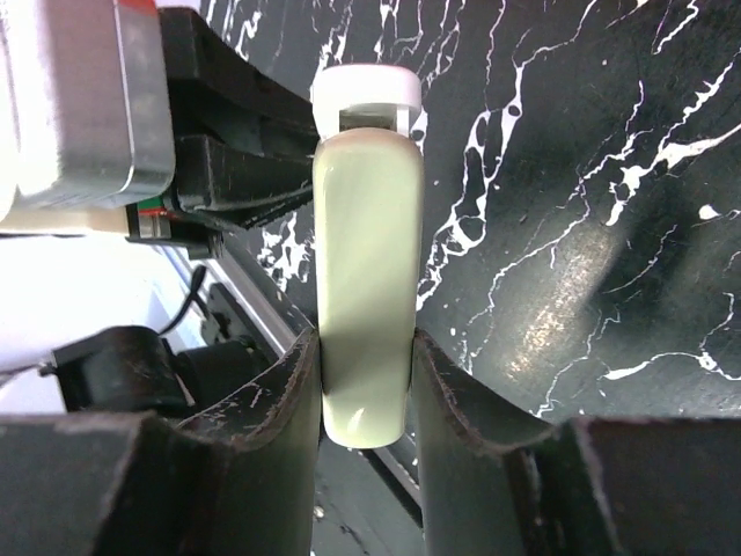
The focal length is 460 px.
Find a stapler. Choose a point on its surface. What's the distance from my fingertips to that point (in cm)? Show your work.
Where the fingertips would meet: at (369, 342), depth ≈ 14.9 cm
Stapler: at (365, 232), depth ≈ 12.3 cm
Ahead = object depth - fingertip depth = 12.3 - 14.9 = -2.6 cm
Right of the fingertips ≈ -0.1 cm
Down from the fingertips ≈ -3.3 cm
Total distance = sqrt(ahead^2 + right^2 + down^2) = sqrt((-2.6)^2 + (-0.1)^2 + (-3.3)^2) = 4.2 cm
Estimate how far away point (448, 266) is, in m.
0.260
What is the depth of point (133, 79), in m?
0.085
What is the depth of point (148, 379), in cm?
31.0
